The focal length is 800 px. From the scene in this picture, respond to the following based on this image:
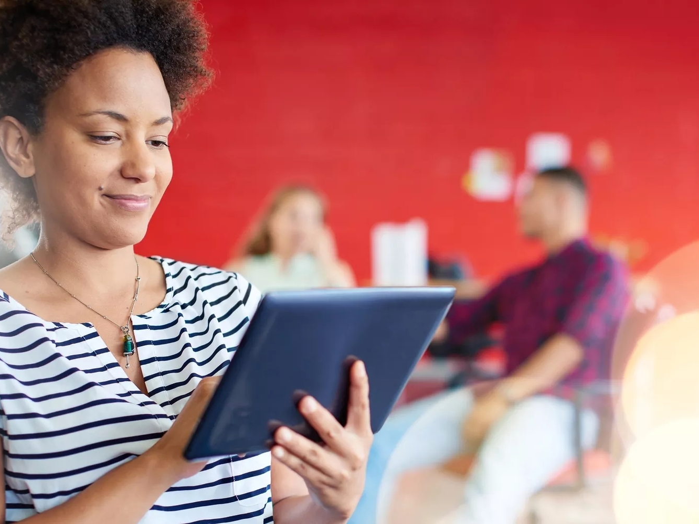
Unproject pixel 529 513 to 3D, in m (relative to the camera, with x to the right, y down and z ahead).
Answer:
(0.63, 0.89, 2.79)

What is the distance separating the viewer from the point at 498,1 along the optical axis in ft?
15.5

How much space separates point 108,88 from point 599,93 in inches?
168

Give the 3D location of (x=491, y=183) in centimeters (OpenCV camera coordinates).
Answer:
(86, -47, 479)

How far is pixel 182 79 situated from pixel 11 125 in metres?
0.27

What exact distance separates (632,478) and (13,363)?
9.36 ft

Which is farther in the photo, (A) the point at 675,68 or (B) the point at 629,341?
(A) the point at 675,68

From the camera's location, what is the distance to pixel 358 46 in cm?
476

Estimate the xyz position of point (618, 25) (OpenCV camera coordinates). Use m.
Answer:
(1.61, -1.41, 4.71)

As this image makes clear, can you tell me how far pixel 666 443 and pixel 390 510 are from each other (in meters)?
1.34

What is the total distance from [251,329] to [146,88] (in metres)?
0.40

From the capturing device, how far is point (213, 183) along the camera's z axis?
4.85m

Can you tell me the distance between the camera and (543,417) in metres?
2.63

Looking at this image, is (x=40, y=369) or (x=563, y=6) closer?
(x=40, y=369)

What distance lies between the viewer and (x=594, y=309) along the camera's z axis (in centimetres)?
281

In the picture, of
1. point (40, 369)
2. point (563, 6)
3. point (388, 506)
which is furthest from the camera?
point (563, 6)

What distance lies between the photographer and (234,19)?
4.78 metres

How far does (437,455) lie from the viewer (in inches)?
101

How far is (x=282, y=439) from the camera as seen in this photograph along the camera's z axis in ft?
2.74

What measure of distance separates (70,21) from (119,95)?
11 centimetres

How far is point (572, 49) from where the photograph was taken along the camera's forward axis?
4.73 meters

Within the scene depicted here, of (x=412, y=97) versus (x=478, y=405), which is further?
(x=412, y=97)

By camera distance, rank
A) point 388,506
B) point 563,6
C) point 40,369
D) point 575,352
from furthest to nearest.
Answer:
point 563,6 > point 575,352 > point 388,506 > point 40,369
